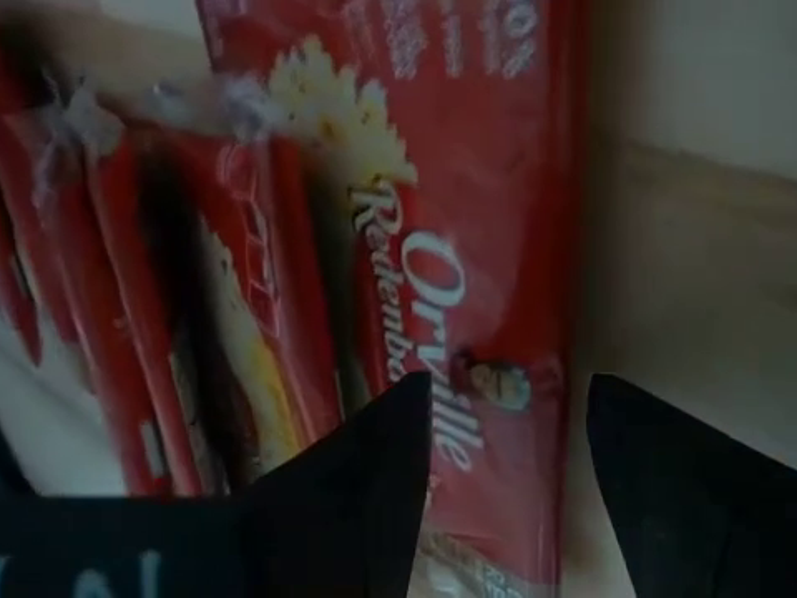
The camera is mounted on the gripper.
Query: For the TCP to reach the bag at (x=424, y=88), what translation is needed in the TCP frame (metres)? Digits only. Positive means left and up and forward.
Result: (+0.019, +0.059, +0.013)
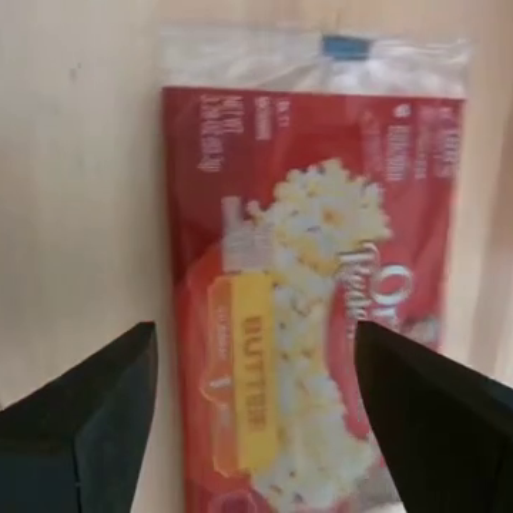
Query: For the TCP to reach the bag at (x=314, y=118), what translation is needed in the TCP frame (metres)? Digits only. Positive means left and up and forward.
Result: (-0.017, +0.047, +0.041)
